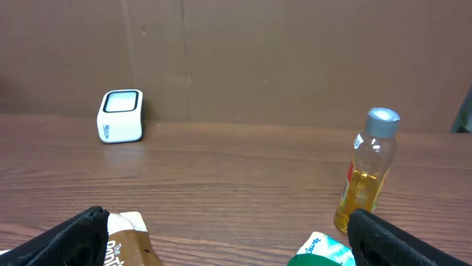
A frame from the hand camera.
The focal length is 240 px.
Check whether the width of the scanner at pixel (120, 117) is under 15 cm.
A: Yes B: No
A
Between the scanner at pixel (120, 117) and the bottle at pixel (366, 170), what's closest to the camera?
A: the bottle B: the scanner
A
